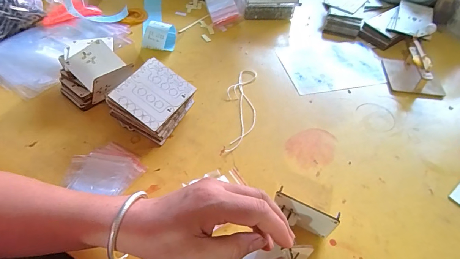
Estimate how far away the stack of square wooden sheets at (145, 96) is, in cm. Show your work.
Edges: (172, 70), (128, 129)
True size ≈ 11.7 cm
Apparent size = √((172 − 128)² + (129 − 70)²) = 74 px
Focal length ≈ 300 px
Depth = focal length × true size / apparent size = 300 × 11.7 / 74 = 47.4 cm
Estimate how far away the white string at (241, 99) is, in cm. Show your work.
Edges: (243, 70), (237, 147)
True size ≈ 13.4 cm
Apparent size = √((243 − 237)² + (147 − 70)²) = 77 px
Depth = focal length × true size / apparent size = 300 × 13.4 / 77 = 52.2 cm
